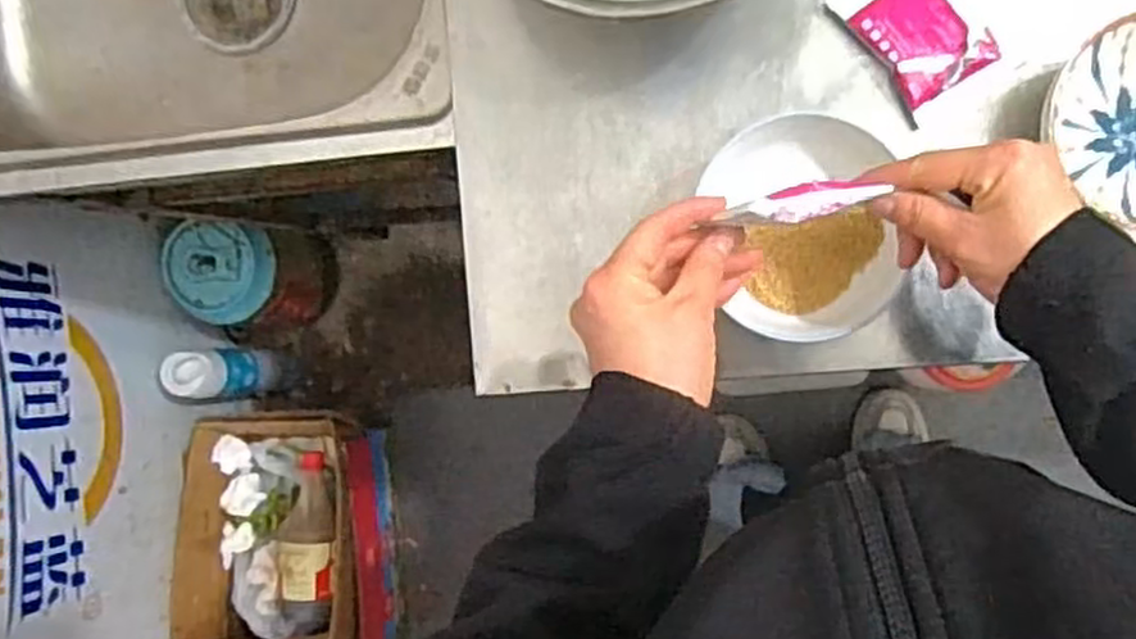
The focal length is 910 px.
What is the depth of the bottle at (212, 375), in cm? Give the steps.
Edge pixels: (157, 380), (282, 369)
Physical size ≈ 17.1 cm
Size in pixels = sqrt((282 - 157)^2 + (380 - 369)^2) = 125 px
Distance = focal length * physical size / size in pixels = 910 * 17.1 / 125 = 124.5 cm
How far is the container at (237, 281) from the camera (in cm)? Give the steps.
Edge pixels: (160, 267), (337, 288)
Physical size ≈ 24.9 cm
Size in pixels = sqrt((337 - 160)^2 + (288 - 267)^2) = 178 px
Distance = focal length * physical size / size in pixels = 910 * 24.9 / 178 = 127.3 cm
